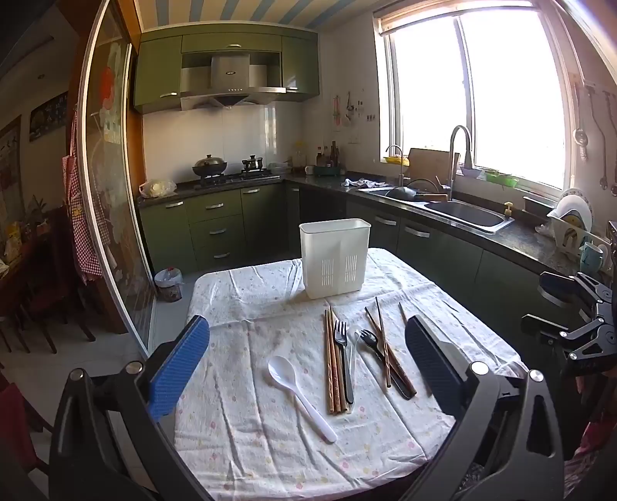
camera to the white utensil holder at column 333, row 258 longer than camera to the white spoon at column 297, row 392?
[A] Yes [B] No
=> [A] Yes
Please tell me the depth of pixel column 385, row 129 as seen from the camera.
[A] 62.9 in [B] 95.9 in [C] 41.2 in [D] 146.2 in
=> [A] 62.9 in
How far off is pixel column 483, row 202 from whoever took this picture?
[A] 39.5 in [B] 81.4 in [C] 19.2 in
=> [A] 39.5 in
Depth estimate for pixel column 181, row 190, please.
[A] 129.0 in [B] 68.3 in [C] 36.2 in
=> [B] 68.3 in
Say which is more distant from the camera: pixel column 182, row 299 or pixel column 162, row 380.
[A] pixel column 182, row 299 [B] pixel column 162, row 380
=> [A] pixel column 182, row 299
Guess how far pixel column 361, row 231 is from the lens.
[A] 18.7 in [B] 2.3 in [C] 9.3 in [D] 4.6 in
=> [A] 18.7 in
In three-dimensional space, how far apart are pixel column 182, row 299 and the white utensil holder at column 333, row 258?
[A] 65.0 in [B] 135.9 in [C] 284.4 in
=> [A] 65.0 in
